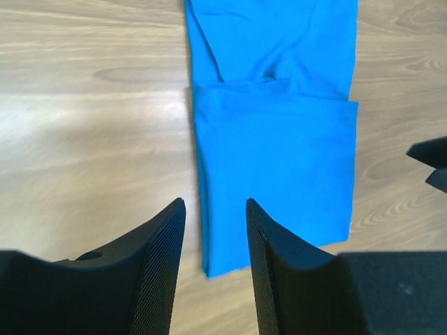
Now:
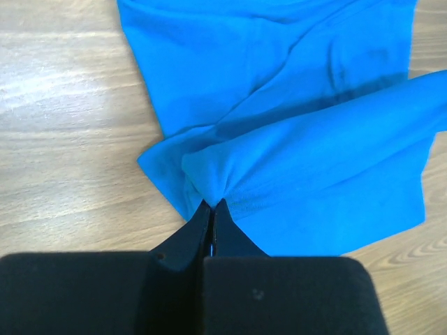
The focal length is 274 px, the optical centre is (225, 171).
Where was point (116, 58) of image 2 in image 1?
[66, 36]
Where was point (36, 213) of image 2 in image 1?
out of view
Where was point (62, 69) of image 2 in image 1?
[16, 40]
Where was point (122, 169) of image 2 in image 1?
[69, 132]
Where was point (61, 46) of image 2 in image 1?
[15, 20]
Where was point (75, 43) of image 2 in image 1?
[29, 20]
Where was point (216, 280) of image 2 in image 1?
on the gripper
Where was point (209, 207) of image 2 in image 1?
on the gripper
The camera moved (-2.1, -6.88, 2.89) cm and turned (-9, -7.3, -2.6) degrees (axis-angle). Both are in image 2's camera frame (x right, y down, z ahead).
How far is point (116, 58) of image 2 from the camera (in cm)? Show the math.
Match in image 1: (66, 36)
Lens distortion: small
With the camera's turn undone = (66, 36) rotated by (9, 7.3, 2.6) degrees = (105, -18)
Shift in y = -18 - 58 = -76 px
Pixels from centre = -18 - 171 = -189 px
Depth = (focal length * move down - pixels from centre * move ahead) / shift = (274 * (-6.88) - (-189) * 2.89) / (-76) = (-1885.12 - (-546.21)) / (-76) = -1338.91 / (-76) = 17.6 cm
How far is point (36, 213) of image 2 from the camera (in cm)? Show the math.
Match in image 1: out of view, so can't triangulate
Estimated depth ≈ 18.3 cm
